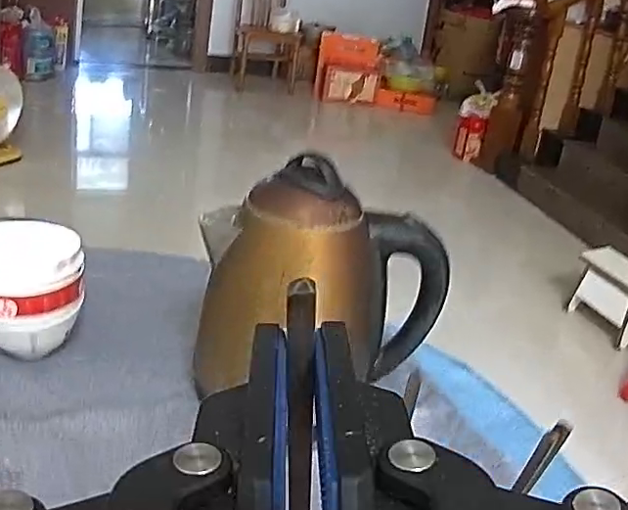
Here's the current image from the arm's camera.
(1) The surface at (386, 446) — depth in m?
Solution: approx. 0.08 metres
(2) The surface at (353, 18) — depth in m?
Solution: approx. 4.54 metres
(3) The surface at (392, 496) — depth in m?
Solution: approx. 0.08 metres
